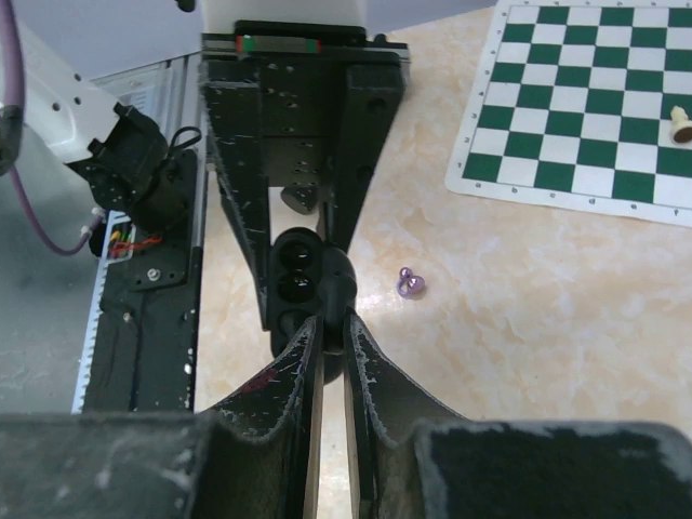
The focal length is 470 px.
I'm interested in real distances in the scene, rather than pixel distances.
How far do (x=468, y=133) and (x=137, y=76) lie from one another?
523mm

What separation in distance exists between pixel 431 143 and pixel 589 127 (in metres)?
0.170

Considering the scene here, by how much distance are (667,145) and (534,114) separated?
5.40 inches

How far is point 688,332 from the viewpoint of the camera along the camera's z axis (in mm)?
388

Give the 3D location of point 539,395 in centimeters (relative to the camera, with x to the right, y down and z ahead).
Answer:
(16.2, 11.4, 38.9)

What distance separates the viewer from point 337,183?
199mm

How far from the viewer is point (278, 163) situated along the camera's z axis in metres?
0.233

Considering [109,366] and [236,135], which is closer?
[236,135]

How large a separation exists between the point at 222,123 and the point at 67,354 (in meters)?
0.445

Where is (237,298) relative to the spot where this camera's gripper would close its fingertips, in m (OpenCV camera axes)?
(-0.112, 0.021, 0.349)

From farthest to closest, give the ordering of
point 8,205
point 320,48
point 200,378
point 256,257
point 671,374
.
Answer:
point 8,205 → point 200,378 → point 671,374 → point 256,257 → point 320,48

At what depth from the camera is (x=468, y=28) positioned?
62.5cm

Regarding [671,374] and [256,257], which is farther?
[671,374]

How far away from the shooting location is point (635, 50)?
1.787ft

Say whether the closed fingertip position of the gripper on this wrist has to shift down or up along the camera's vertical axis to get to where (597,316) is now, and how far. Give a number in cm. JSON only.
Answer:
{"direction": "down", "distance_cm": 2.9}

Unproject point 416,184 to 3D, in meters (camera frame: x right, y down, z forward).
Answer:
(0.079, -0.083, 0.521)

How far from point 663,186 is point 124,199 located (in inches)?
21.03

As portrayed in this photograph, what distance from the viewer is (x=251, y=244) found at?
0.204 m

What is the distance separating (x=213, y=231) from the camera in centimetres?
54.9

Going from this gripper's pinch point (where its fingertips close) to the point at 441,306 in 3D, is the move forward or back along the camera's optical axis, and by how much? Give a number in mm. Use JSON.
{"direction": "forward", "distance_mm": 297}

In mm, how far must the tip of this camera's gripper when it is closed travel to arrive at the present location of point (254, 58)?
98

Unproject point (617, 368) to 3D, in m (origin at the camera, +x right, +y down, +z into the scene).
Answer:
(0.227, 0.091, 0.386)

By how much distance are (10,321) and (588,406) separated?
61.5cm

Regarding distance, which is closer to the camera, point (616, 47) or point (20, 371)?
point (20, 371)

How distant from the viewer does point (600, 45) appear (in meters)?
0.560

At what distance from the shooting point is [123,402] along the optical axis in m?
0.459

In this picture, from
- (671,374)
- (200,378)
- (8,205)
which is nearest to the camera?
(671,374)
